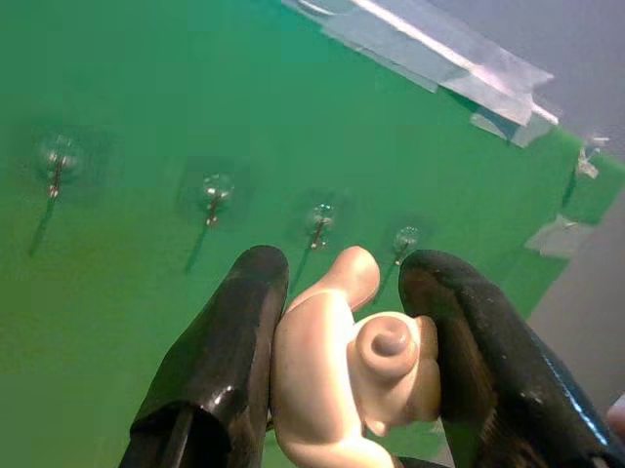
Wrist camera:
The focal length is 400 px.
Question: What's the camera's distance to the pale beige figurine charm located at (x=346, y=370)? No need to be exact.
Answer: Looks like 3 in.

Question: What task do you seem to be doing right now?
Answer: I seem to be gripping a small beige figurine above a green board with a row of clear pins, perhaps to hang it on one of them.

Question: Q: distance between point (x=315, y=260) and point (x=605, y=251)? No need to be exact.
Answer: Roughly 15 in.

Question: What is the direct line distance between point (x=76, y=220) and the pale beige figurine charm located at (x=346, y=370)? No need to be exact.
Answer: Best guess: 11 in.

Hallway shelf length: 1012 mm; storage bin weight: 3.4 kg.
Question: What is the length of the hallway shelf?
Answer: 1012 mm

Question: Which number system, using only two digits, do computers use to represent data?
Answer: Binary

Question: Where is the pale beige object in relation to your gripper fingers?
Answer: The pale beige object is between the two black gripper fingers.

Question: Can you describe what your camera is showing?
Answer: Two black gripper fingers hold a pale beige figurine in front of a green board that has a row of clear-headed pins and some translucent tape near its edge.

